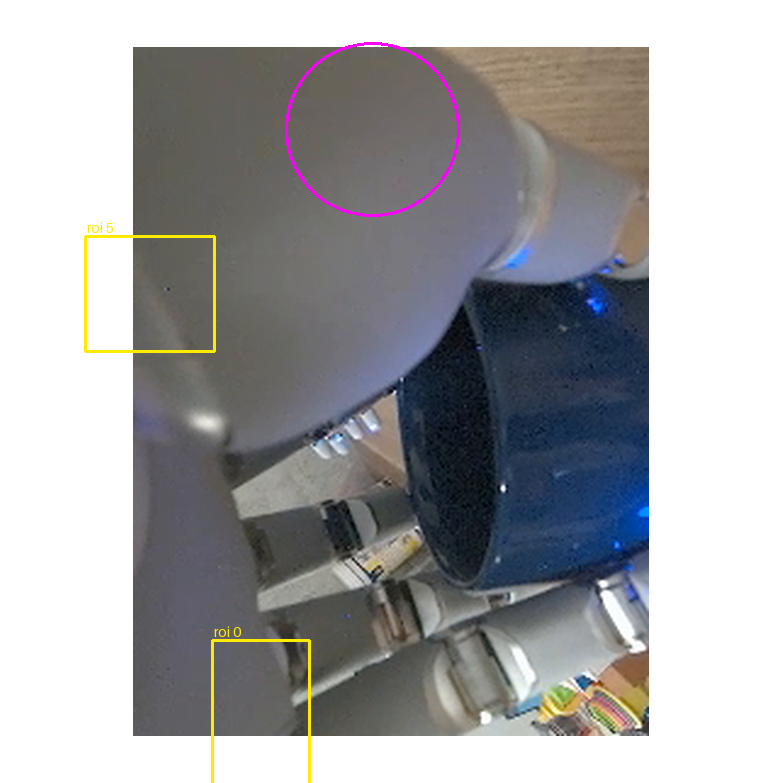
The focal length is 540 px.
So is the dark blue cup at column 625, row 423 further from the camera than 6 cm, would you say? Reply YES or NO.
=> YES
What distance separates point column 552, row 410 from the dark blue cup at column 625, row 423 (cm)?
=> approx. 1.4 cm
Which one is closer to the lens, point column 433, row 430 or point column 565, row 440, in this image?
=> point column 565, row 440
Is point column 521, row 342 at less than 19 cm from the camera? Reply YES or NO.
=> YES
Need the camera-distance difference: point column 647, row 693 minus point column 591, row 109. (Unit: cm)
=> approx. 54.5 cm
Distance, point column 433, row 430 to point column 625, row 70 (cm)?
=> approx. 19.7 cm
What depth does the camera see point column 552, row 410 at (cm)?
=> approx. 9.9 cm
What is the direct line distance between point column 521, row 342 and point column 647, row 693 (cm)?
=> approx. 92.0 cm
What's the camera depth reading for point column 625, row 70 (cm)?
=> approx. 24.3 cm
